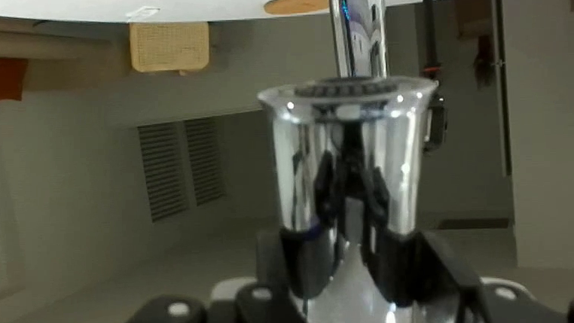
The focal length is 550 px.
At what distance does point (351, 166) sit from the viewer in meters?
0.14

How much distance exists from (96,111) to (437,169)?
13.214 feet

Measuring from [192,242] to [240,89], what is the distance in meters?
2.69

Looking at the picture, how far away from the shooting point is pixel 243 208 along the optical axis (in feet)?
26.96

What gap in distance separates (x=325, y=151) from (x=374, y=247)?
0.03 m

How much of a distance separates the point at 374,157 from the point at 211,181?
8.01m

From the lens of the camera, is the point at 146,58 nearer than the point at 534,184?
Yes

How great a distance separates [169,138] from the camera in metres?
7.27

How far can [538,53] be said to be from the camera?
181.85 inches

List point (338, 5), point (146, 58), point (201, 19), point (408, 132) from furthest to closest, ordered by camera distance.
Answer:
point (146, 58), point (201, 19), point (338, 5), point (408, 132)

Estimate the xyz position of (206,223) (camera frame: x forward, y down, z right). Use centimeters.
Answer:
(788.9, 89.4, -116.4)

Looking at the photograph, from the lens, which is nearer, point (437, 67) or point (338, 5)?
point (338, 5)

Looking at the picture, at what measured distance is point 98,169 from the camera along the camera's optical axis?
6.07 m

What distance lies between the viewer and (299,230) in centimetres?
15.1

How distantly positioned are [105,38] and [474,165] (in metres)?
4.31

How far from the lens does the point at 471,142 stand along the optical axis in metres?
6.61

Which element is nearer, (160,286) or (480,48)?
(160,286)

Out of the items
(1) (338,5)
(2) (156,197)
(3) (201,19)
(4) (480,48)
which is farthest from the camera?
(2) (156,197)

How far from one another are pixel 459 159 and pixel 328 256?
6839mm

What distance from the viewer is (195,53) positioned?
3297 mm

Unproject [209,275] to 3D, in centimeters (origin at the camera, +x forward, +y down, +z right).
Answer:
(566.7, 119.8, -81.7)

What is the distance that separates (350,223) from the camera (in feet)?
0.48

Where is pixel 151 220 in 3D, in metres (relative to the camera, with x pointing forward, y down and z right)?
(6.835, 0.750, -1.707)
